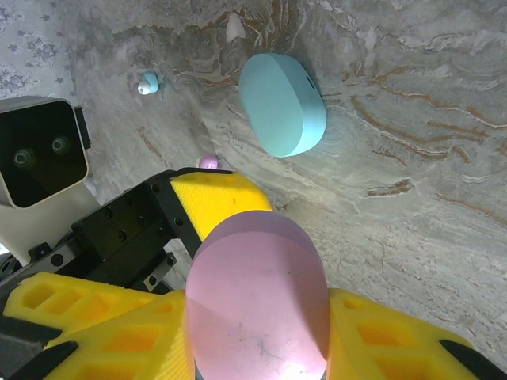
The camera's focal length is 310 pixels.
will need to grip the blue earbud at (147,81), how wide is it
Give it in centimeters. Approximately 2.0 cm.
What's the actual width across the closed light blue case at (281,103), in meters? The closed light blue case at (281,103): about 0.043 m.
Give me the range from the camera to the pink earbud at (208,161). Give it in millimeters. Around 258 mm.
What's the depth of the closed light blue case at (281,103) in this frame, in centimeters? Maybe 16.0 cm.
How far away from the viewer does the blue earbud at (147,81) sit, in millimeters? Roughly 308 mm from the viewpoint.
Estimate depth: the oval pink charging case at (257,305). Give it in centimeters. I'd estimate 8.0 cm.
